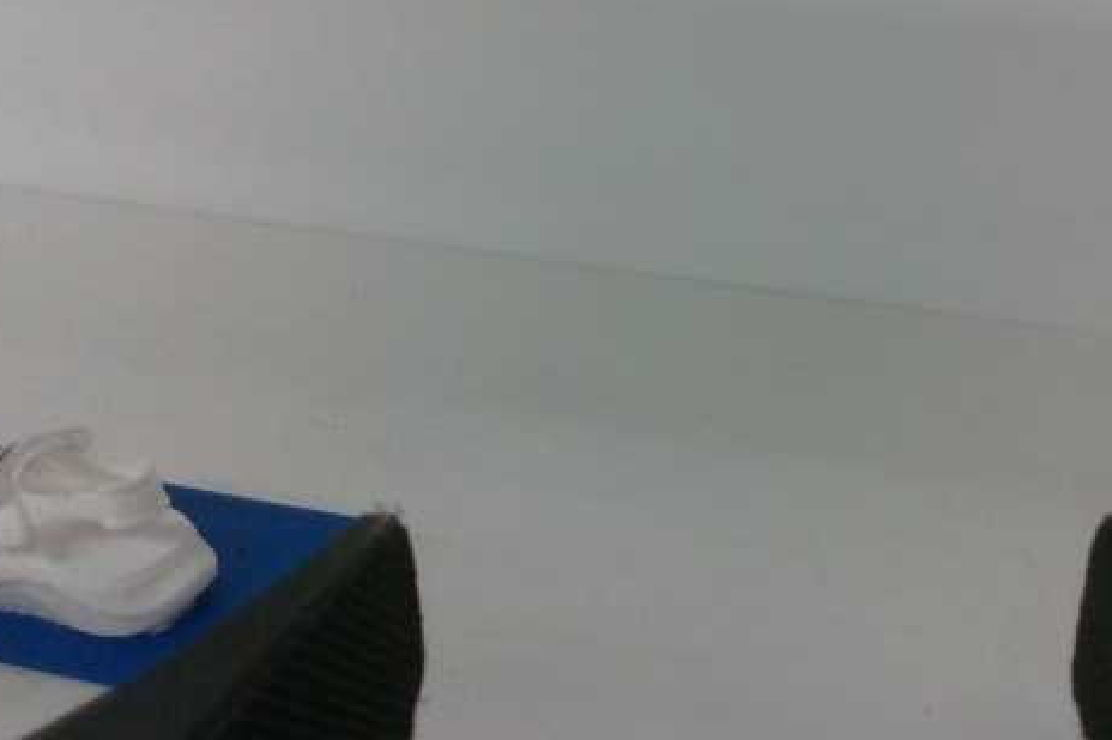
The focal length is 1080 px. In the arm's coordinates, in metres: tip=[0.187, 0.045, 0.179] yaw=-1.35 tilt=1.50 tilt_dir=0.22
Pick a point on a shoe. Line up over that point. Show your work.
Shoe: pixel (53, 549)
Spot straight below the gripper: below the image
Offset right in the image ≈ -0.207 m
Offset up in the image ≈ 0.201 m
Image right, in the arm's axes = (cos(yaw), sin(yaw)) = (cos(-1.35), sin(-1.35)) = (0.219, -0.976)
Image up, in the arm's axes = (-sin(yaw), cos(yaw)) = (0.976, 0.219)
Move = offset right × image right + offset up × image up = -0.207 × (0.219, -0.976) + 0.201 × (0.976, 0.219) = (0.151, 0.246) m
Goal = tip + move = (0.187, 0.045) + (0.151, 0.246) = (0.338, 0.291) m
Length of the move = √(0.151² + 0.246²) = 0.289 m
Lined up before the move (within 0.02 m)? 0.289 ≥ 0.02, so no
